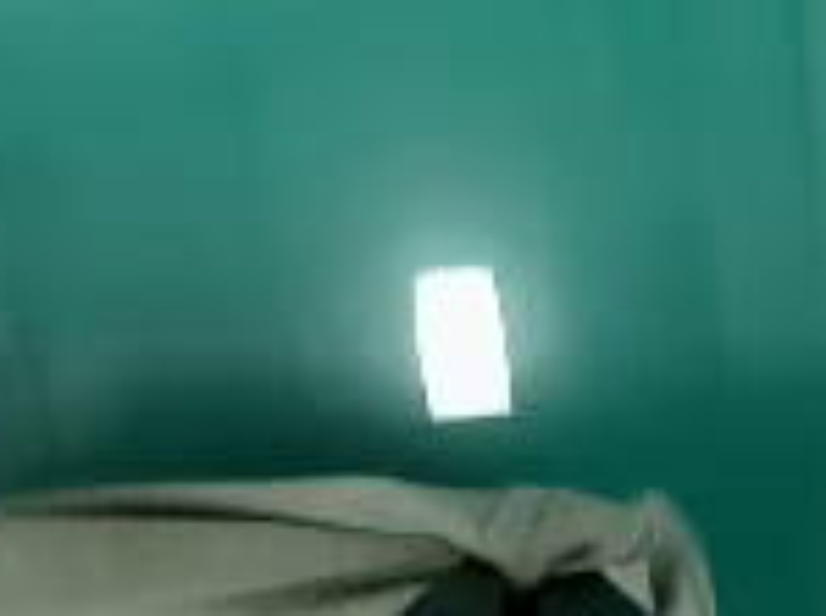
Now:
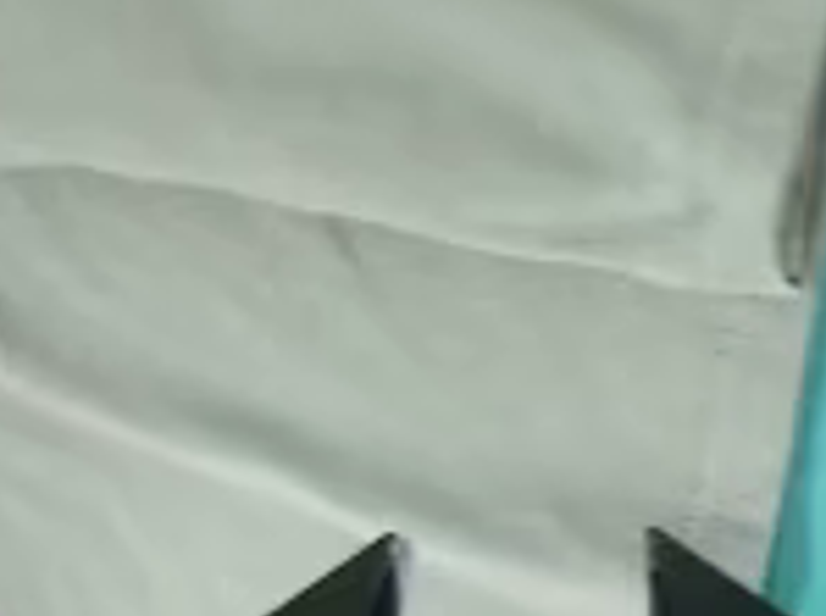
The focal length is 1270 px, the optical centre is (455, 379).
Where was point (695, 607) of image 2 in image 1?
on the gripper
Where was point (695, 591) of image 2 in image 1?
on the gripper
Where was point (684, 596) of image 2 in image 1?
on the gripper
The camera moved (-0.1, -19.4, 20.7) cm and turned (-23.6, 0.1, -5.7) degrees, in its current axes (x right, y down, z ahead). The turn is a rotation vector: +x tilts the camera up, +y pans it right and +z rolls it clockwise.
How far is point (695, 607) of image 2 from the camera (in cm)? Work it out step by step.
Match in image 1: it moves with the camera, so can't triangulate
Depth by eye: about 13.8 cm
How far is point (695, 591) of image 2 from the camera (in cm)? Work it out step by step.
Match in image 1: it moves with the camera, so can't triangulate
Depth by eye: about 14.3 cm
